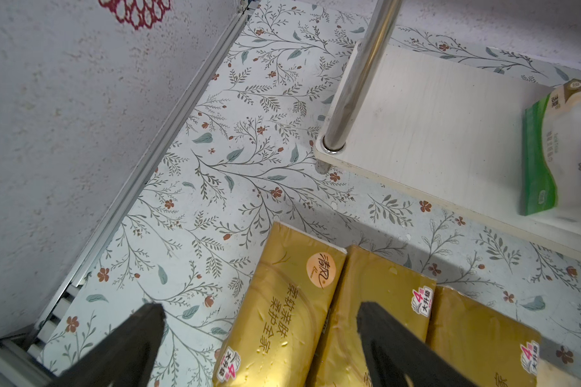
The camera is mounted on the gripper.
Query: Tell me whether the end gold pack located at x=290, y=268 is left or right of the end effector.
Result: right
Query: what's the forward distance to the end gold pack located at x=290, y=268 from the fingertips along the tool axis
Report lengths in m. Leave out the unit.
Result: 0.097
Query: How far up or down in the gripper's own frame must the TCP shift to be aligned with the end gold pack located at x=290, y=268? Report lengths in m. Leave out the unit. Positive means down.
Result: 0.072
